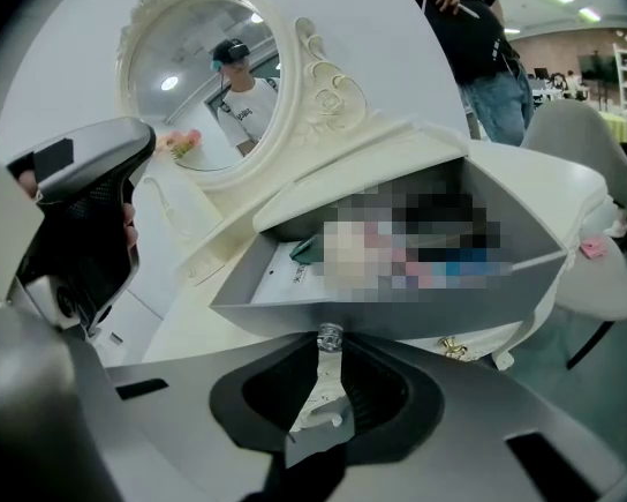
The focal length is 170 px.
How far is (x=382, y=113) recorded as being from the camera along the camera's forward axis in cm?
34.8

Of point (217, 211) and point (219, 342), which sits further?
point (217, 211)

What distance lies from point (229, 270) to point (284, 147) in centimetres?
33.7

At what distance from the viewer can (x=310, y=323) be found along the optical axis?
0.382ft

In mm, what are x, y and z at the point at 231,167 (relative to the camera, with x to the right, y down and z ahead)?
(-225, -220, 428)

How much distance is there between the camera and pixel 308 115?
13.97 inches

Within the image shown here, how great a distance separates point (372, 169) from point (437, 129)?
0.287 ft

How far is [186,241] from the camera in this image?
533 millimetres

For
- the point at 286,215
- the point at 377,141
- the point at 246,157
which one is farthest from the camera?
the point at 246,157

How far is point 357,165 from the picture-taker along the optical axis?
206 millimetres

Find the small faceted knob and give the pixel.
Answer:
(329, 336)

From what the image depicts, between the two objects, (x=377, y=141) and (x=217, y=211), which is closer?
(x=377, y=141)

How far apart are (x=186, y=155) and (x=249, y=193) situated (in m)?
0.255

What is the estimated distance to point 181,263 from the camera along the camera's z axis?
42.8 cm

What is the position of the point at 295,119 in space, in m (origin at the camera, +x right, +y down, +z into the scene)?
(-0.049, -0.310, 0.358)

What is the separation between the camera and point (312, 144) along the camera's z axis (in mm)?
397

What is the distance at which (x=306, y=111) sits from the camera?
34.9 centimetres

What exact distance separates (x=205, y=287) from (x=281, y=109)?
1.607 ft
